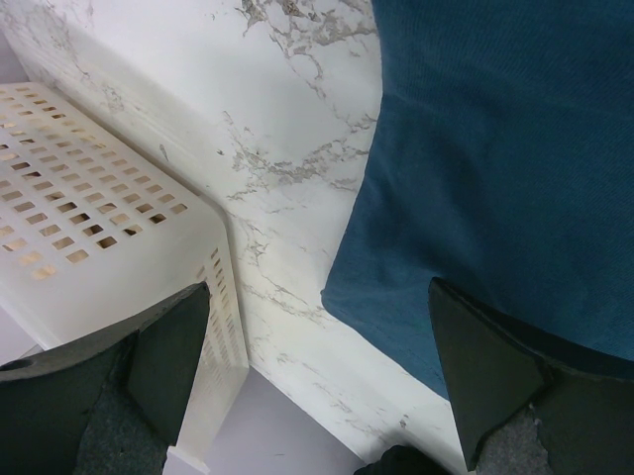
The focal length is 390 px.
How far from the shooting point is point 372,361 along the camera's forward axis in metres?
0.231

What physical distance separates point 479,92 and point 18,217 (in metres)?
0.193

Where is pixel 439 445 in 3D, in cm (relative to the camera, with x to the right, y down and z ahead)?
(7.5, 13.4, 24.9)

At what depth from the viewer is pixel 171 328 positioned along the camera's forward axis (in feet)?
0.365

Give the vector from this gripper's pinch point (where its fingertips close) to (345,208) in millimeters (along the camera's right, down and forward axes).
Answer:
(11, -31, 7)

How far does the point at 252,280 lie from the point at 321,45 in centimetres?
18.7

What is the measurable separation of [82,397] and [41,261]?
111 mm

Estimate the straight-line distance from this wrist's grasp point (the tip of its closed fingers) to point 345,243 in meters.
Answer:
0.027

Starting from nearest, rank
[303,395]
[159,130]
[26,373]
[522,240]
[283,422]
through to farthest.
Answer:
[26,373] → [522,240] → [159,130] → [303,395] → [283,422]

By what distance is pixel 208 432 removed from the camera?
13.92 inches

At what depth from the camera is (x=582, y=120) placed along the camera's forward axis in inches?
3.32

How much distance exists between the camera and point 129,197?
204mm

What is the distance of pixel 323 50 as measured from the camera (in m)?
0.116

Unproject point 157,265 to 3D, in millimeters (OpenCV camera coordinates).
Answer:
(-80, 13, 186)

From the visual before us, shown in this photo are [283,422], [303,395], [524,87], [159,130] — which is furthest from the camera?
[283,422]

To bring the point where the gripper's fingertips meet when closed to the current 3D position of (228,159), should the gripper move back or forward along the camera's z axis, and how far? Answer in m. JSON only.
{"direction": "forward", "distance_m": 0.041}

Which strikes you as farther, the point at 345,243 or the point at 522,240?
the point at 345,243

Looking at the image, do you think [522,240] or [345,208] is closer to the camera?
[522,240]

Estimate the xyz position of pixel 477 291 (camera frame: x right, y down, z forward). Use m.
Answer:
(0.054, 0.018, 0.135)

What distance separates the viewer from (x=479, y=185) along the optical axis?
110 millimetres

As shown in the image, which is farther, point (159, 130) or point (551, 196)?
point (159, 130)

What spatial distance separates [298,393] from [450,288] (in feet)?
0.990

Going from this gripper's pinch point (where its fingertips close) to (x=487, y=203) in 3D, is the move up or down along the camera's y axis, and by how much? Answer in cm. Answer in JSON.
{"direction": "up", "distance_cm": 2.9}

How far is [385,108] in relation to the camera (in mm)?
113

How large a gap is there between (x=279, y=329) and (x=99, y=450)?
0.227 metres

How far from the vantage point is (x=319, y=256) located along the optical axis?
0.194 metres

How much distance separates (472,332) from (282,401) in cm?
41.6
